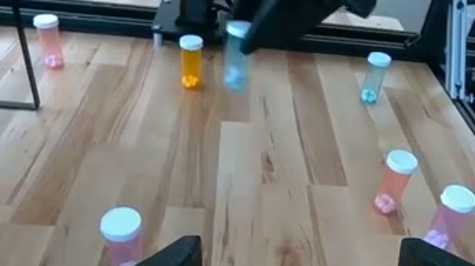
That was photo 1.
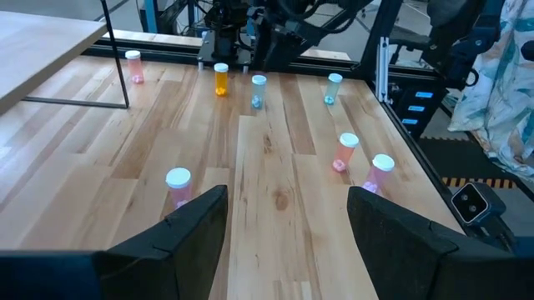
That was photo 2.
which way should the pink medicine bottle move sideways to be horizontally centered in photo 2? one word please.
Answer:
Left
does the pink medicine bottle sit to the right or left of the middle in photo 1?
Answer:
Left
